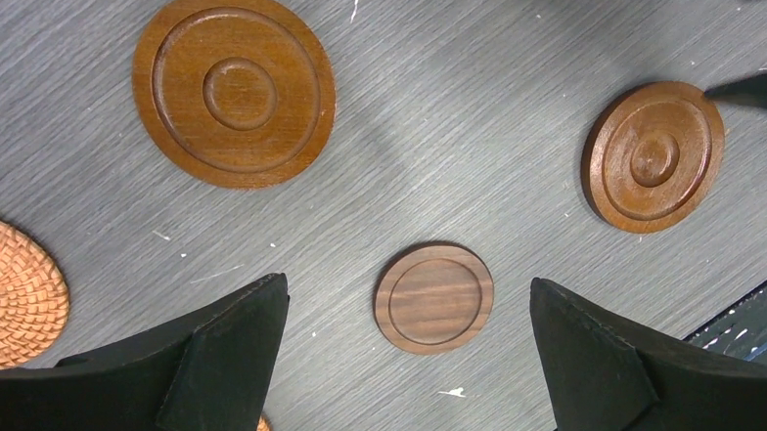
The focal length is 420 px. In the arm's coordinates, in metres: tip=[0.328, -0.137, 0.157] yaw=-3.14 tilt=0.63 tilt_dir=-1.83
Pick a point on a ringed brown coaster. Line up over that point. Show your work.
Ringed brown coaster: pixel (234, 93)
Where the gripper would land: (372, 203)
Gap right in the picture ≈ -0.079 m
Gap up in the picture ≈ 0.069 m
Picture right, in the arm's axes = (cos(yaw), sin(yaw)) = (cos(-3.14), sin(-3.14)) = (-1.000, -0.002)
Picture up, in the arm's axes = (-sin(yaw), cos(yaw)) = (0.002, -1.000)
Move = gap right × picture right + gap up × picture up = -0.079 × (-1.000, -0.002) + 0.069 × (0.002, -1.000) = (0.079, -0.069) m
Target = tip + move = (0.328, -0.137) + (0.079, -0.069) = (0.407, -0.206) m
Length of the move = √(0.079² + (-0.069)²) = 0.105 m
Lined up to begin with (within 0.02 m)? 0.105 ≥ 0.02, so no
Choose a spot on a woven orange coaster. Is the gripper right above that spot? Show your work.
Woven orange coaster: pixel (32, 287)
Where the gripper would land: (372, 203)
Gap right in the picture ≈ -0.208 m
Gap up in the picture ≈ -0.044 m
Picture right, in the arm's axes = (cos(yaw), sin(yaw)) = (cos(-3.14), sin(-3.14)) = (-1.000, -0.002)
Picture up, in the arm's axes = (-sin(yaw), cos(yaw)) = (0.002, -1.000)
Move = gap right × picture right + gap up × picture up = -0.208 × (-1.000, -0.002) + (-0.044) × (0.002, -1.000) = (0.208, 0.044) m
Target = tip + move = (0.328, -0.137) + (0.208, 0.044) = (0.536, -0.093) m
Length of the move = √(0.208² + 0.044²) = 0.213 m
Lined up (within 0.02 m)? 0.213 ≥ 0.02, so no
